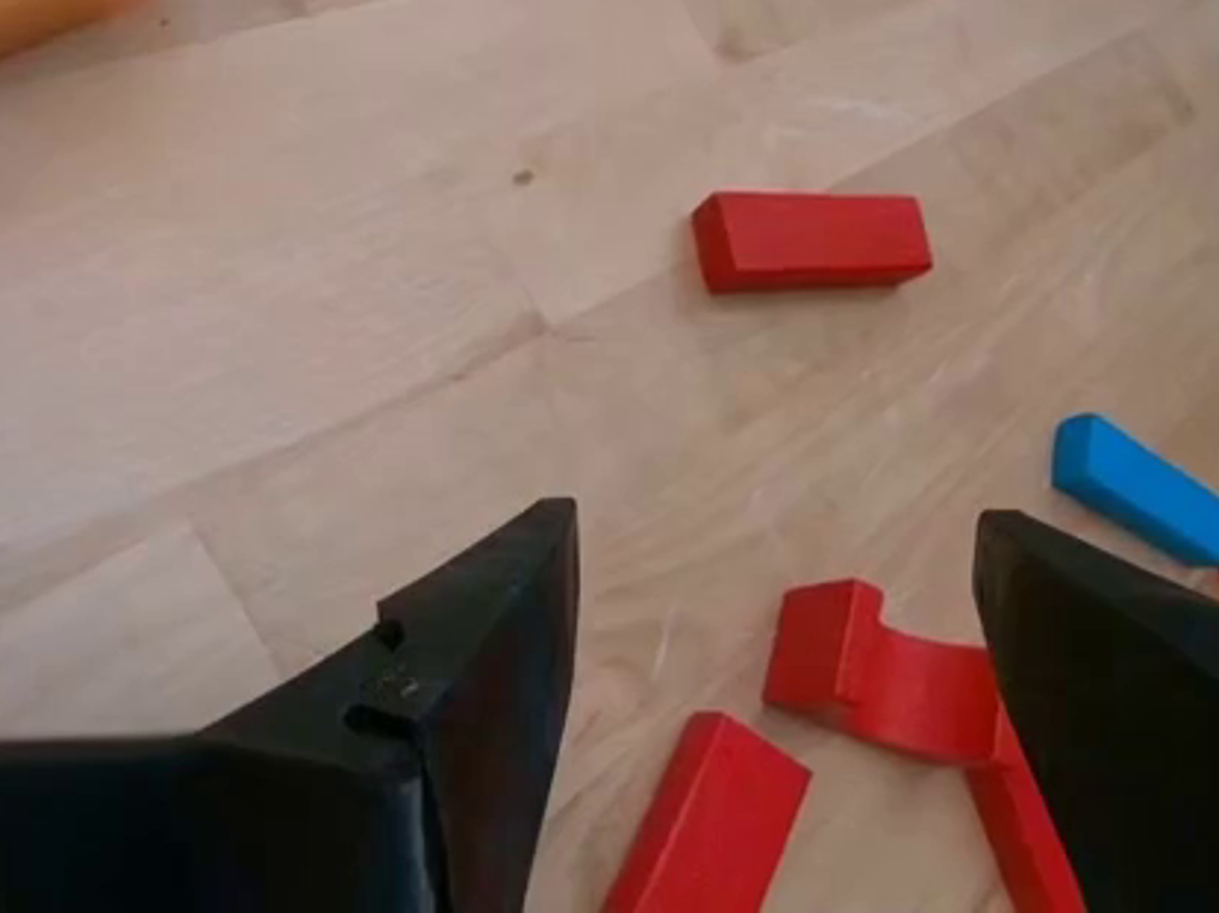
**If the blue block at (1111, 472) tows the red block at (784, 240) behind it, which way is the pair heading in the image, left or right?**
right

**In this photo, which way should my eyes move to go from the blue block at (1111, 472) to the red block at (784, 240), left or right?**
left

